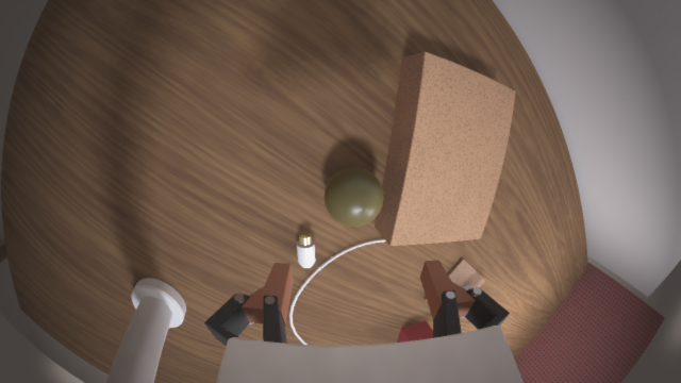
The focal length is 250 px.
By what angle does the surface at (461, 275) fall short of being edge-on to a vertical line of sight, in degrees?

90

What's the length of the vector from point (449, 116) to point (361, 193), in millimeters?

128

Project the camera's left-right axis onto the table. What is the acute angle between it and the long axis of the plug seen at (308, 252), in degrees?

89

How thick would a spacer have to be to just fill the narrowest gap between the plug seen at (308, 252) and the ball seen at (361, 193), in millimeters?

40

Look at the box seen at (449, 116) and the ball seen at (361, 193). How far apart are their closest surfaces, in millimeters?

15

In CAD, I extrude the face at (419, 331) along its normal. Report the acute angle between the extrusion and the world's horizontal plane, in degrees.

0

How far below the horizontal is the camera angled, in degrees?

66

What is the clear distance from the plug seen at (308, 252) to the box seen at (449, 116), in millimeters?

82

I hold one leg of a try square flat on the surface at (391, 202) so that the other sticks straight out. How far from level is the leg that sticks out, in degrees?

0

